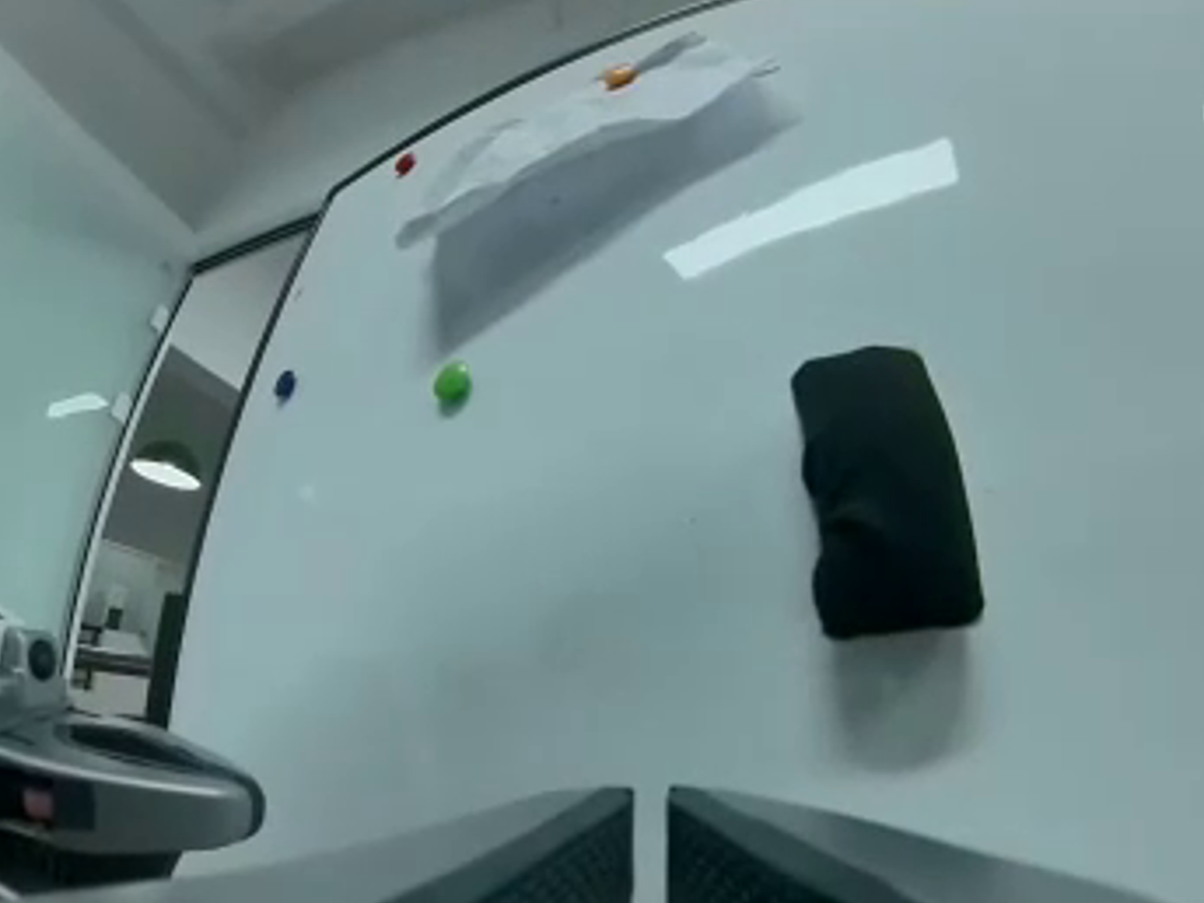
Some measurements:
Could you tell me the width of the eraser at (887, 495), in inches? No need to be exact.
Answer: 2 in
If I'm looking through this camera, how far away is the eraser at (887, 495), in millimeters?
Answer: 173 mm
